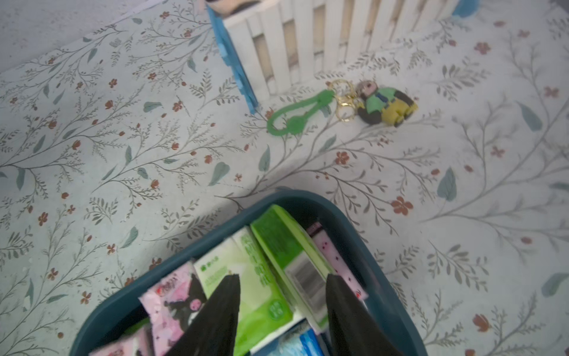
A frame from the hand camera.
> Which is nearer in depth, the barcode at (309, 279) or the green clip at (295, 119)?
The barcode
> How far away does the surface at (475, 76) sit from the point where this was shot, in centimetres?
Approximately 23.0 centimetres
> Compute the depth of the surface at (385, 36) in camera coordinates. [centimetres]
Approximately 25.4 centimetres
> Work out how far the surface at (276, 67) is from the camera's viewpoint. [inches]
Approximately 9.1 inches
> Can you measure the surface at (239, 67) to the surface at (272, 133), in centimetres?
Approximately 7.7 centimetres
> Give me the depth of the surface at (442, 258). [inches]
Approximately 7.3 inches
